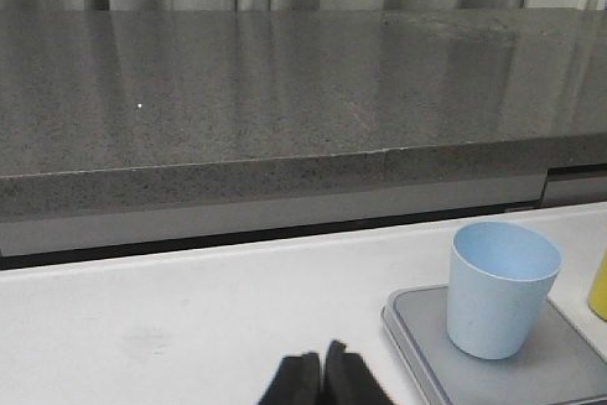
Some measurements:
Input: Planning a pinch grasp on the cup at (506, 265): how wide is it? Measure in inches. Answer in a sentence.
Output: The cup at (506, 265) measures 2.5 in across.
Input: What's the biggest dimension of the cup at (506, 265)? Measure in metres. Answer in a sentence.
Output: Along its longest axis, the cup at (506, 265) measures 0.101 m.
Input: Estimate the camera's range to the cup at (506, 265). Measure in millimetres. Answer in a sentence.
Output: The depth of the cup at (506, 265) is 455 mm.
